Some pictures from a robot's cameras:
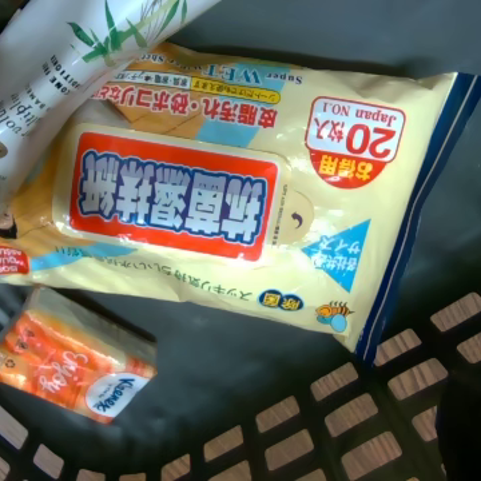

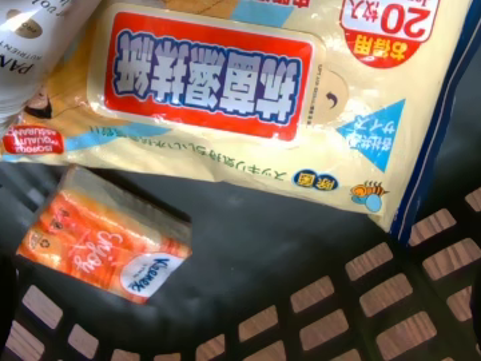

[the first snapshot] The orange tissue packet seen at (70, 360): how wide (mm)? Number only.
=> 50
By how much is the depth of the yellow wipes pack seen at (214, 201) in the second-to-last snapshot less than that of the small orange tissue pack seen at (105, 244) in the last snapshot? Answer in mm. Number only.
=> 37
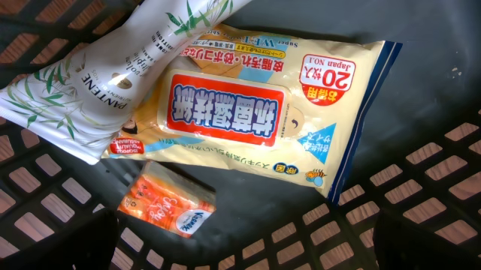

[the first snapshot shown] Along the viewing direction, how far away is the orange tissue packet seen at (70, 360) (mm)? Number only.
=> 213
